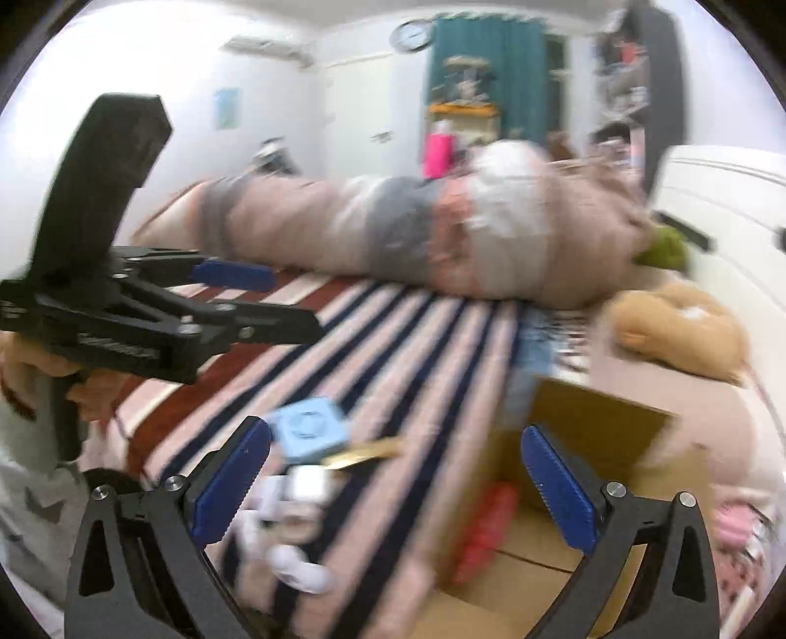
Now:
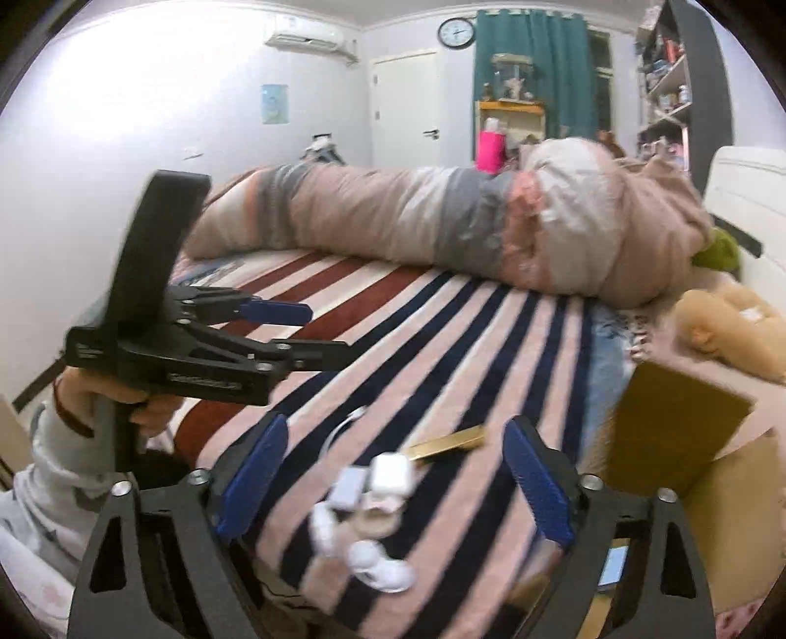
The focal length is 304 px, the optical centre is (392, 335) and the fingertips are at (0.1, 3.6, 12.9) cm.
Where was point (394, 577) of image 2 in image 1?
[314, 579]
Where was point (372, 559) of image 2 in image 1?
[292, 563]
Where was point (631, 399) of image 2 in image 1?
[539, 410]
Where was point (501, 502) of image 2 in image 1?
[411, 510]
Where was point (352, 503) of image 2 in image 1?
[272, 511]
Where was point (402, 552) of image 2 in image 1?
[321, 556]
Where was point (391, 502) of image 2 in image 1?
[309, 510]
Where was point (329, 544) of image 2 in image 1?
[254, 549]
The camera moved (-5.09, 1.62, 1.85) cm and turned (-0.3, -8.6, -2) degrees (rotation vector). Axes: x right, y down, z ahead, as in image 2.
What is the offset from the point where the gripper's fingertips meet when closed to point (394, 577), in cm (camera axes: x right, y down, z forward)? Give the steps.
Match in image 1: (314, 579)
Lens distortion: too large to triangulate
Depth by eye ≈ 19.1 cm
Right of the camera ≈ 0.2 cm
Down from the camera ≈ 19.9 cm
Offset = (right, down, depth) - fingertips = (0.2, 19.9, 19.1) - (0.1, 3.6, 12.9) = (0.1, 16.3, 6.2) cm
Between the fingers? no
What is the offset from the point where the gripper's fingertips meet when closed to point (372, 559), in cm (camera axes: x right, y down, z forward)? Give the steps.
Match in image 1: (292, 563)
Lens distortion: too large to triangulate
Depth by eye ≈ 20.6 cm
Right of the camera ≈ -1.7 cm
Down from the camera ≈ 19.0 cm
Offset = (right, down, depth) - fingertips = (-1.7, 19.0, 20.6) - (0.1, 3.6, 12.9) = (-1.8, 15.4, 7.7) cm
Between the fingers? no
